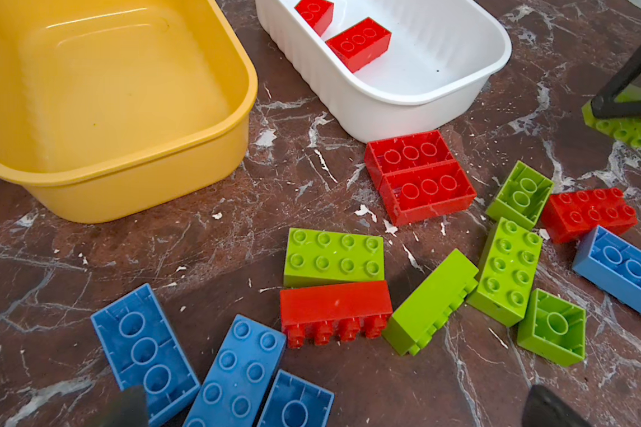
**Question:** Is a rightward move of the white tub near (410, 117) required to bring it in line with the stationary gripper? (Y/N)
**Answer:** N

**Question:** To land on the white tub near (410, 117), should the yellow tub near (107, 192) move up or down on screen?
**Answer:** up

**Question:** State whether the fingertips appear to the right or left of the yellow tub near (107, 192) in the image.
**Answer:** right

